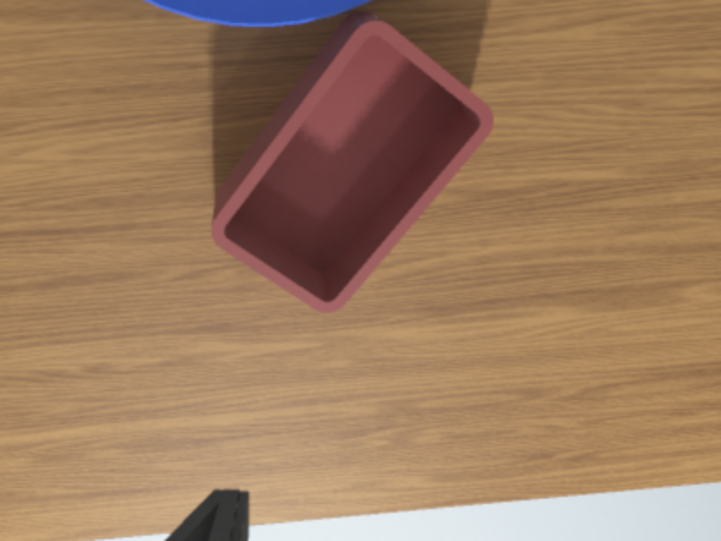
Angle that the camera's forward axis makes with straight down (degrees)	26 degrees
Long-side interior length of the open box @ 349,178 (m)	0.130 m
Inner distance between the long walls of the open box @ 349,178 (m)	0.075 m
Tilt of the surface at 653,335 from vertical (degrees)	90 degrees
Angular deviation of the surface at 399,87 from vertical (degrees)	90 degrees
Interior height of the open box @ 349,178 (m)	0.042 m
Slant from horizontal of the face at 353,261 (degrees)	89 degrees
